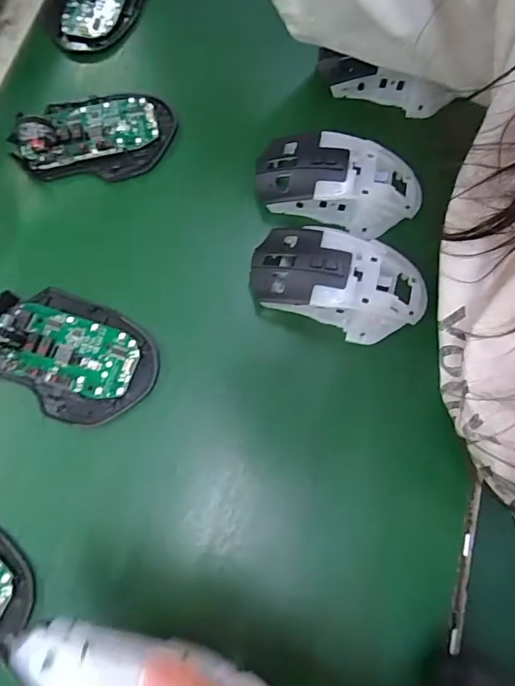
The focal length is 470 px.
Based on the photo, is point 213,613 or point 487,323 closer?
point 487,323

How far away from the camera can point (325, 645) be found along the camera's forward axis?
0.279 m

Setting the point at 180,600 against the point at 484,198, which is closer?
the point at 484,198

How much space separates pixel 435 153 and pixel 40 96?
0.337m

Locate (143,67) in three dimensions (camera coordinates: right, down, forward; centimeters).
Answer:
(-11.3, -27.3, 45.4)

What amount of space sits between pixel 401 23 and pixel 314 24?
0.068m

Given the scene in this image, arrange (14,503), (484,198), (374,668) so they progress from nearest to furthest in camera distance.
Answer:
(484,198) < (374,668) < (14,503)

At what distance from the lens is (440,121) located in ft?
1.138

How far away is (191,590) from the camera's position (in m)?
0.294

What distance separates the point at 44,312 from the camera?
308 mm

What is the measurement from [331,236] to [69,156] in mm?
196

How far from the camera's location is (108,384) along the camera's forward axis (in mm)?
296

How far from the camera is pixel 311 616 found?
0.947 feet

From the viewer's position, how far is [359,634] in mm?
279

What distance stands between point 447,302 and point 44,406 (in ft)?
0.836

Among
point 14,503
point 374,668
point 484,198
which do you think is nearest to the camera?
point 484,198

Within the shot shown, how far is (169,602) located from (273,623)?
0.207ft

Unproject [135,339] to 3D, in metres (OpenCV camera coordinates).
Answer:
(-0.078, -0.003, 0.304)

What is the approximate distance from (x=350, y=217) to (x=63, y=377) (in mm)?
217

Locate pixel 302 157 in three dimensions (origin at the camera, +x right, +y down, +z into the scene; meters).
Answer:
(0.030, -0.126, 0.311)

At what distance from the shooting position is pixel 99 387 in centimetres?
29.6

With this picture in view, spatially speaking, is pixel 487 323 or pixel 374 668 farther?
pixel 374 668

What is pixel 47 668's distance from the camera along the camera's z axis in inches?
7.50
